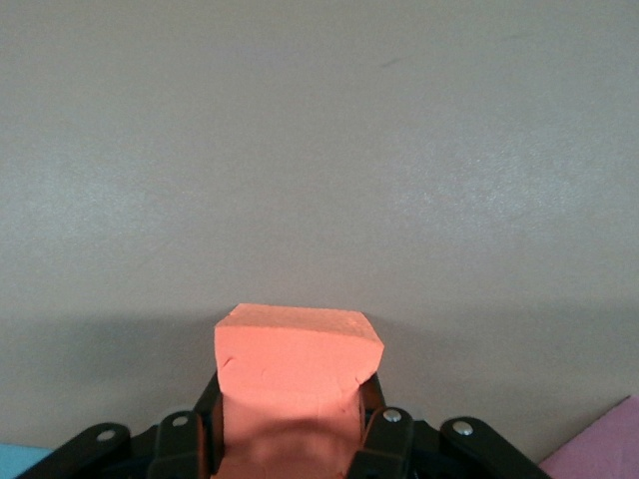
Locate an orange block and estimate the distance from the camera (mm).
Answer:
(298,384), 131 mm

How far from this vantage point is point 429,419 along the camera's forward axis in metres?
0.191

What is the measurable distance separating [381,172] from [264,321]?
100mm

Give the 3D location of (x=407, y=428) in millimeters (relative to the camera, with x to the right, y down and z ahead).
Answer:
(24, 53, 109)

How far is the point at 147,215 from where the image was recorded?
201 mm

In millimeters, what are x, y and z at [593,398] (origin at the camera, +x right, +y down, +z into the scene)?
(134, 78, 188)

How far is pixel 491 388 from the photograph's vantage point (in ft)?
0.625

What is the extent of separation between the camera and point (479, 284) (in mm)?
193

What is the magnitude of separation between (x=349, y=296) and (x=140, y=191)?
12.3cm

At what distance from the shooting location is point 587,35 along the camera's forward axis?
7.72 inches

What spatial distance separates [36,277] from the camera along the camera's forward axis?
0.203 m

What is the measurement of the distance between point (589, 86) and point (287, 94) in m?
0.155

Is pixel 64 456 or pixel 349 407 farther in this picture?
pixel 349 407

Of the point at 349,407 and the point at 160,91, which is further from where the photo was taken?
the point at 160,91

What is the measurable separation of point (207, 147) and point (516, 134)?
159 millimetres

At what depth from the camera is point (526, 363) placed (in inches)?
7.49

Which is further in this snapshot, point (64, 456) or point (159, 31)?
point (159, 31)

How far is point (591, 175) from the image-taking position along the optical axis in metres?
0.193
